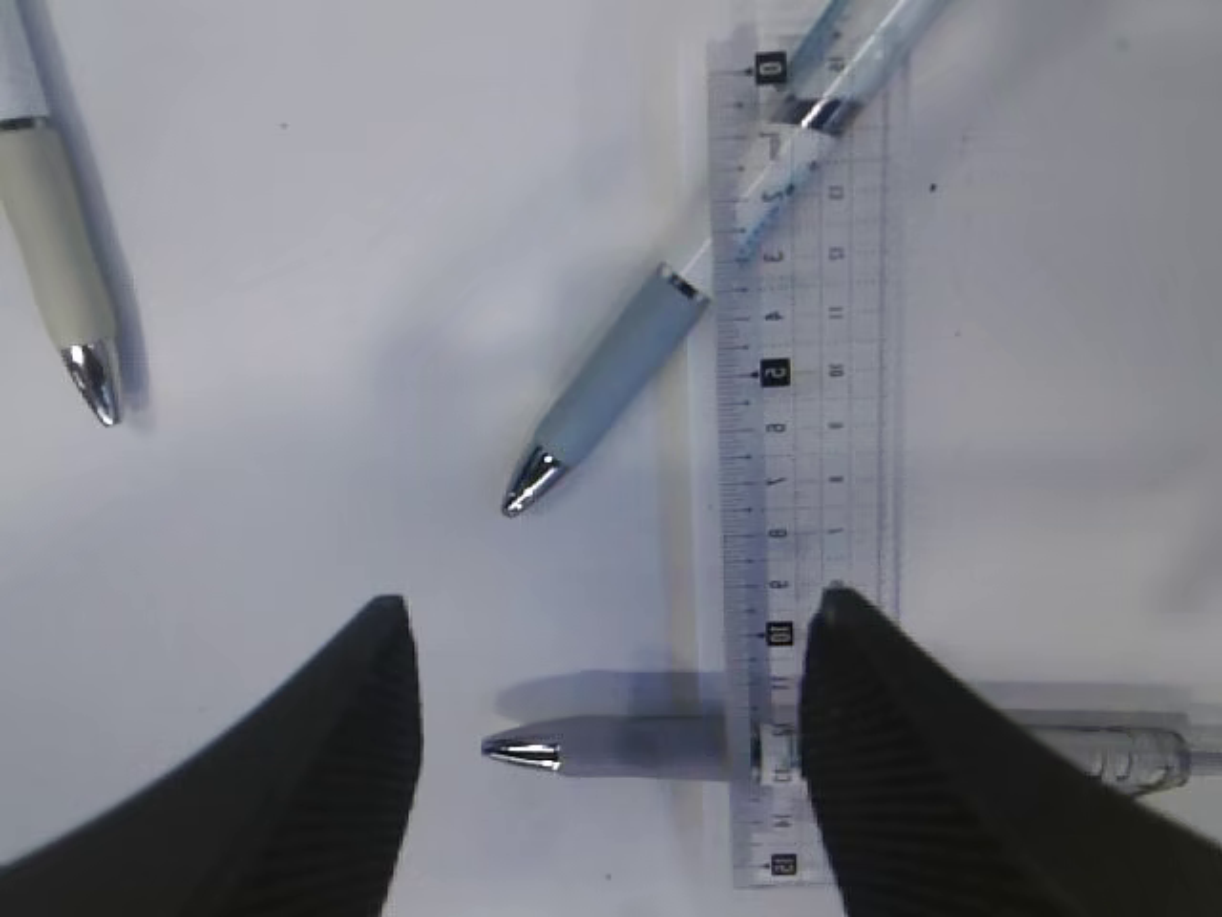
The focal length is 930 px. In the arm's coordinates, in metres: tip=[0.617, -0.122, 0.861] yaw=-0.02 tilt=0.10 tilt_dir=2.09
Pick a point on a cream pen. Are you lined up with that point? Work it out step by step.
Cream pen: pixel (56, 228)
Spot straight below the gripper: (617, 443)
Offset right in the image ≈ -0.100 m
Offset up in the image ≈ 0.041 m
Image right, in the arm's axes = (cos(yaw), sin(yaw)) = (cos(-0.02), sin(-0.02)) = (1.000, -0.020)
Image up, in the arm's axes = (-sin(yaw), cos(yaw)) = (0.020, 1.000)
Move = offset right × image right + offset up × image up = -0.100 × (1.000, -0.020) + 0.041 × (0.020, 1.000) = (-0.099, 0.043) m
Target = tip + move = (0.617, -0.122) + (-0.099, 0.043) = (0.518, -0.079) m
Distance to move = √((-0.099)² + 0.043²) = 0.108 m
Lined up (within 0.02 m)? 0.108 ≥ 0.02, so no
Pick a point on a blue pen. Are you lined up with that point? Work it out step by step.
Blue pen: pixel (623, 373)
Spot straight below the gripper: (617, 443)
Offset right in the image ≈ 0.001 m
Offset up in the image ≈ 0.017 m
Image right, in the arm's axes = (cos(yaw), sin(yaw)) = (cos(-0.02), sin(-0.02)) = (1.000, -0.020)
Image up, in the arm's axes = (-sin(yaw), cos(yaw)) = (0.020, 1.000)
Move = offset right × image right + offset up × image up = 0.001 × (1.000, -0.020) + 0.017 × (0.020, 1.000) = (0.001, 0.017) m
Target = tip + move = (0.617, -0.122) + (0.001, 0.017) = (0.618, -0.105) m
Distance to move = √(0.001² + 0.017²) = 0.017 m
Lined up (within 0.02 m)? 0.017 < 0.02, so yes
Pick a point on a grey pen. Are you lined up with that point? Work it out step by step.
Grey pen: pixel (642, 746)
Spot straight below the gripper: (617, 443)
Offset right in the image ≈ 0.005 m
Offset up in the image ≈ -0.059 m
Image right, in the arm's axes = (cos(yaw), sin(yaw)) = (cos(-0.02), sin(-0.02)) = (1.000, -0.020)
Image up, in the arm's axes = (-sin(yaw), cos(yaw)) = (0.020, 1.000)
Move = offset right × image right + offset up × image up = 0.005 × (1.000, -0.020) + (-0.059) × (0.020, 1.000) = (0.004, -0.059) m
Target = tip + move = (0.617, -0.122) + (0.004, -0.059) = (0.621, -0.181) m
Distance to move = √(0.004² + (-0.059)²) = 0.059 m
Lined up (within 0.02 m)? 0.059 ≥ 0.02, so no
